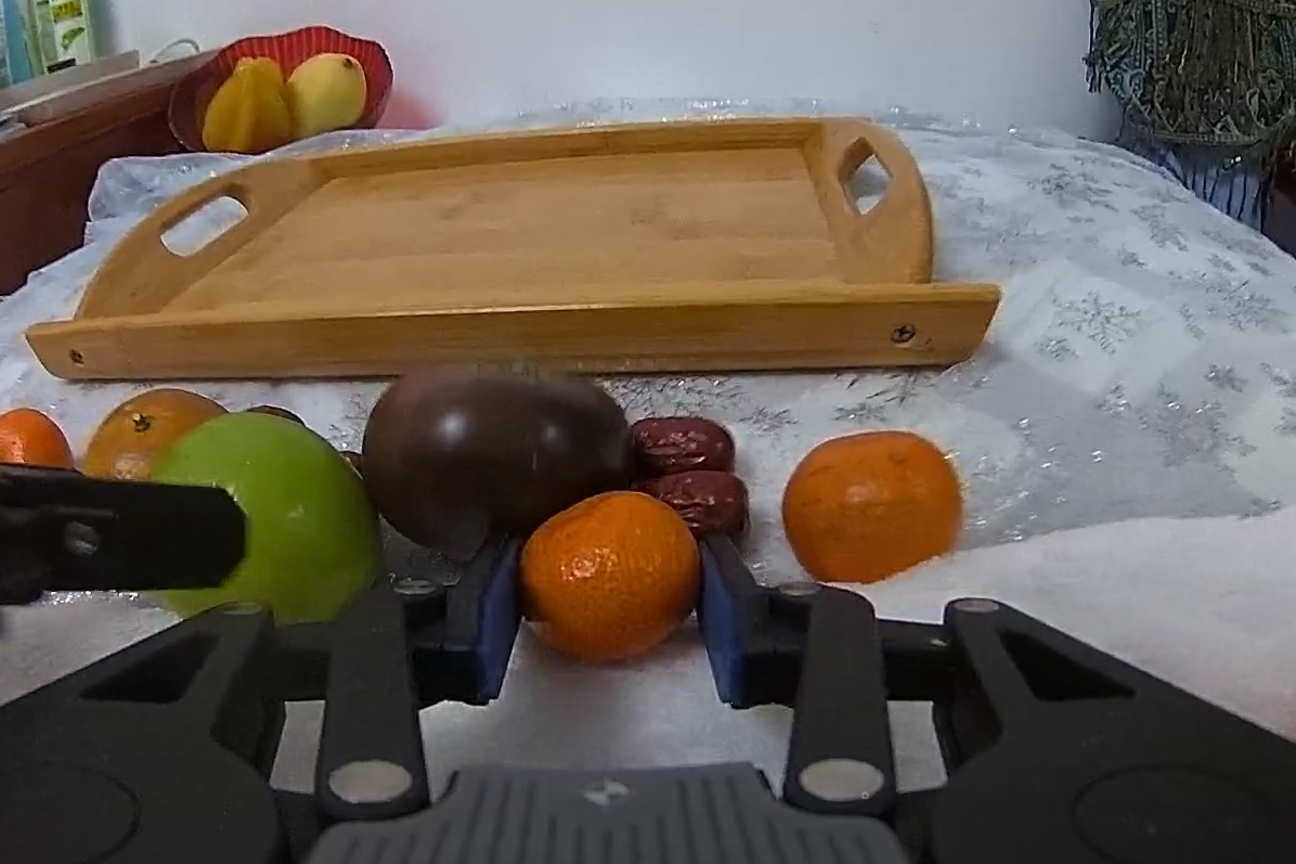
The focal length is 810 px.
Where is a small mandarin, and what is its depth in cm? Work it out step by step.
Location: (609, 567)
Opposite edges: (572, 507), (651, 651)
Size in pixels = √((651 − 572)² + (651 − 507)²) = 164 px
Physical size ≈ 2.8 cm
Depth = focal length × physical size / size in pixels = 810 × 2.8 / 164 = 13.8 cm
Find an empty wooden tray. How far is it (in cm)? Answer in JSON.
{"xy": [509, 336], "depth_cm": 25.8}
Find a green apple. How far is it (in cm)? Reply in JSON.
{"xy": [293, 508], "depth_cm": 16.3}
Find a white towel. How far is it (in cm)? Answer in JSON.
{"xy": [1162, 594], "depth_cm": 12.8}
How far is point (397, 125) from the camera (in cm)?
84.5
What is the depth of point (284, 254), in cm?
38.4
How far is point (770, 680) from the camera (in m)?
0.093
